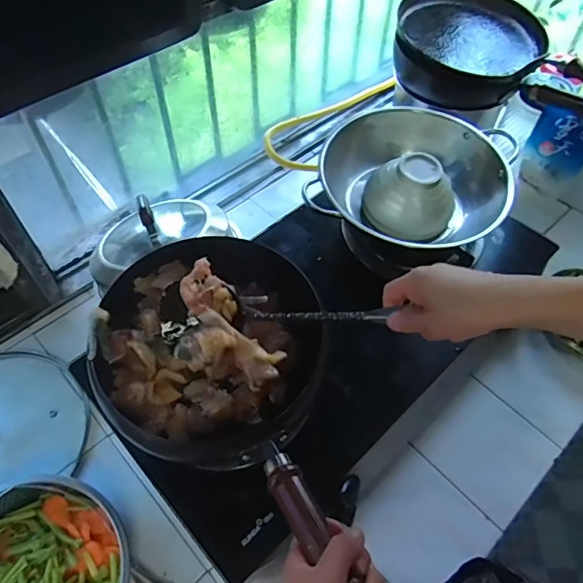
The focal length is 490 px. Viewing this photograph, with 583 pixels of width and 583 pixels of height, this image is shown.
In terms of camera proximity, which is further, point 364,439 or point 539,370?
point 539,370

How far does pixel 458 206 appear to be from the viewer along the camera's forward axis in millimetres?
775

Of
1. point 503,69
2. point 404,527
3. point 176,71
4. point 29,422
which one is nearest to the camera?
point 404,527

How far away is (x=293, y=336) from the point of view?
0.618 metres

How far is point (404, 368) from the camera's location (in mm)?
640

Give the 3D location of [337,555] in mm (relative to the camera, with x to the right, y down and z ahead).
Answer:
(35, 199, 371)

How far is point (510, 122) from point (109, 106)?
0.739 metres

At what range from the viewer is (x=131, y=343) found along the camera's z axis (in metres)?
0.582

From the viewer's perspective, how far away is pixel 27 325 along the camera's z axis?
753 mm

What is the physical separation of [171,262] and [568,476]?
123.8 cm

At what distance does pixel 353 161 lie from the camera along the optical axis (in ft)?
2.417

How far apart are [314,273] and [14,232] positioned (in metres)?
0.424

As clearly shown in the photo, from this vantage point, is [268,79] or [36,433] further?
[268,79]

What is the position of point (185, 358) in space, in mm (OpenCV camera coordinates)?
(-112, 70, 513)

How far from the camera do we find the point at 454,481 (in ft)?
2.155

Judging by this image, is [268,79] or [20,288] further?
[268,79]

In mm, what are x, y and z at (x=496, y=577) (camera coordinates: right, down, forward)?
(207, 288, 497)

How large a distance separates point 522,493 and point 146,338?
53.0 centimetres

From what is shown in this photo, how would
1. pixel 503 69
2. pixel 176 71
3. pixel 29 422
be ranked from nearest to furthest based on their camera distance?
1. pixel 29 422
2. pixel 176 71
3. pixel 503 69

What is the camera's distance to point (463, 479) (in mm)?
660

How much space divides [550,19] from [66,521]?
4.111 feet

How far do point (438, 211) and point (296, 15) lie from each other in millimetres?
488

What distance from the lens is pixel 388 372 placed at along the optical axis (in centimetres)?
64.3
